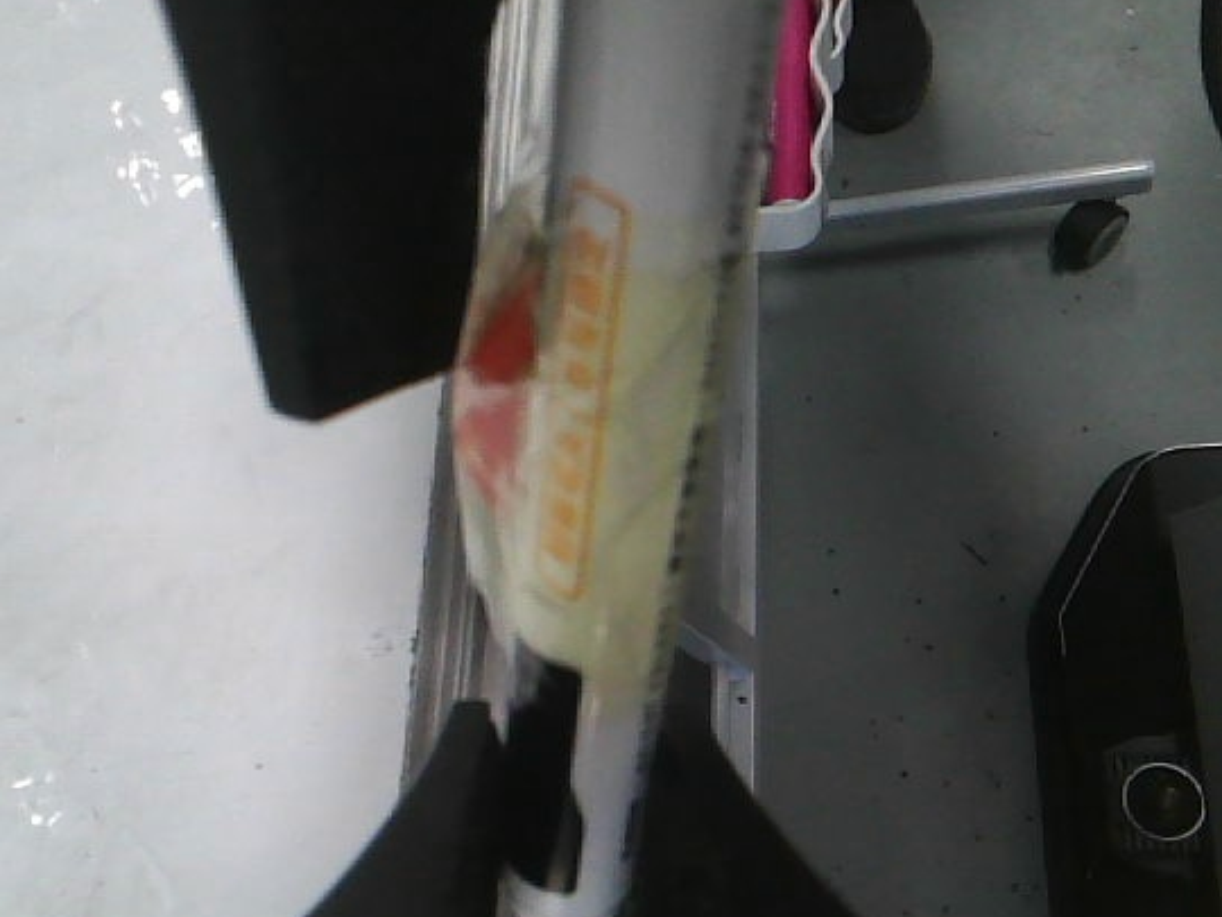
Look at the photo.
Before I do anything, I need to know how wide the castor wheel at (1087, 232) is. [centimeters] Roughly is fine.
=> 5
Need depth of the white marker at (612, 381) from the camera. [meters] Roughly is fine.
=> 0.08
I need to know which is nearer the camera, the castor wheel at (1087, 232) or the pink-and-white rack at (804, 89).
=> pink-and-white rack
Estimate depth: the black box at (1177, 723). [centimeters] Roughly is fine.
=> 75
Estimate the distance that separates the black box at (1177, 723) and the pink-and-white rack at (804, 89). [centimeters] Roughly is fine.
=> 57
